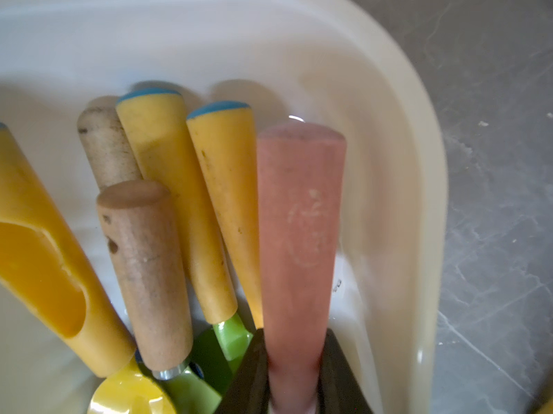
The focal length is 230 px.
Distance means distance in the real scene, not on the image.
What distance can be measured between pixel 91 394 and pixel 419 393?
168 mm

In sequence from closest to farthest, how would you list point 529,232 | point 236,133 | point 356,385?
point 356,385 → point 236,133 → point 529,232

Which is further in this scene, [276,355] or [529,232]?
[529,232]

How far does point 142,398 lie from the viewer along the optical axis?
0.122 m

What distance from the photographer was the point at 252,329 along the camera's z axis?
0.127 metres

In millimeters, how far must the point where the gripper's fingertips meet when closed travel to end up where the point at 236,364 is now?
46

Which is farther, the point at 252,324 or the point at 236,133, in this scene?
the point at 252,324

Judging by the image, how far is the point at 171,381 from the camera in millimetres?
117

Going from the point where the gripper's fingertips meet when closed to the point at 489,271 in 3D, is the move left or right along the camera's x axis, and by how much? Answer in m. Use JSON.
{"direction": "right", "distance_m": 0.106}

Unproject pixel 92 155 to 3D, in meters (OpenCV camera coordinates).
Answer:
(-0.077, -0.020, 0.102)

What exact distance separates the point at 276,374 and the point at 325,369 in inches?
0.61

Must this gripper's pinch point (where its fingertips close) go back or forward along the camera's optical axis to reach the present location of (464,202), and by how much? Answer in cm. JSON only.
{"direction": "forward", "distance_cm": 1.8}

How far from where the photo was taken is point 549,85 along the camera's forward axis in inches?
3.91

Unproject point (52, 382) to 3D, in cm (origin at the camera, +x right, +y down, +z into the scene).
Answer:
(-10.8, 7.9, 11.8)

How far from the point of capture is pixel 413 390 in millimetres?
60

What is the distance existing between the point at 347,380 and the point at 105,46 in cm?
10.9

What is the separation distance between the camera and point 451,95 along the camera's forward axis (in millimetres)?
105

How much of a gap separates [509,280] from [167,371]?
177 mm

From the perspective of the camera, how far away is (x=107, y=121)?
9.9 cm

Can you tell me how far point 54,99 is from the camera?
0.092 m

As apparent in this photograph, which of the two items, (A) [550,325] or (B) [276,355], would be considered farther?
(A) [550,325]

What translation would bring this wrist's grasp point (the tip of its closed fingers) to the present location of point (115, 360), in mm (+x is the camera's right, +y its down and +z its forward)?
(-77, 13, 13)

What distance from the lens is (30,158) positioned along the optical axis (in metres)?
0.103

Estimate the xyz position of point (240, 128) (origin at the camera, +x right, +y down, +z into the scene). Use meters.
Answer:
(-0.013, -0.028, 0.090)

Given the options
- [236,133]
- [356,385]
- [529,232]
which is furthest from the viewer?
[529,232]

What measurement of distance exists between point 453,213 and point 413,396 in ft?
0.287

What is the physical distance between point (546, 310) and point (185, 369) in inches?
7.49
